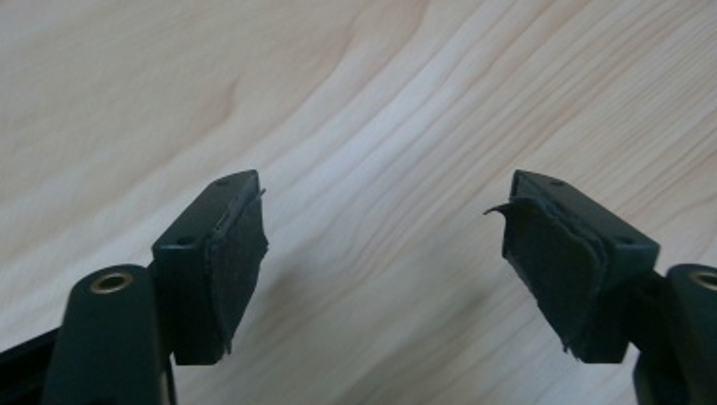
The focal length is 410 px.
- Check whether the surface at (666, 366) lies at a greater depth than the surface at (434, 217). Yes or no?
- no
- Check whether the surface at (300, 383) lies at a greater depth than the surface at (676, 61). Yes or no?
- no
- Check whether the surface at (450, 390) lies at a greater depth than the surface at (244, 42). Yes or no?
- no
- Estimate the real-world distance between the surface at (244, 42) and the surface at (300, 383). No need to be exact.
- 0.12 m
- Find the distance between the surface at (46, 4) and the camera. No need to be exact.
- 0.16 m
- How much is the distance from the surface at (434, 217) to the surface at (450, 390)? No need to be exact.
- 0.05 m
